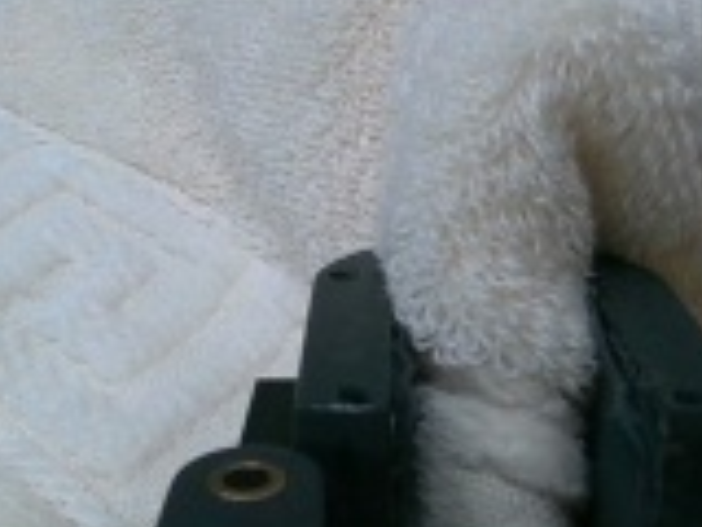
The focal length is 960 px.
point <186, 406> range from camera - 9.6 cm
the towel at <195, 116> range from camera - 12.3 cm
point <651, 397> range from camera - 7.4 cm
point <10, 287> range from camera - 10.6 cm
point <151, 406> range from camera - 9.7 cm
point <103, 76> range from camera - 13.8 cm
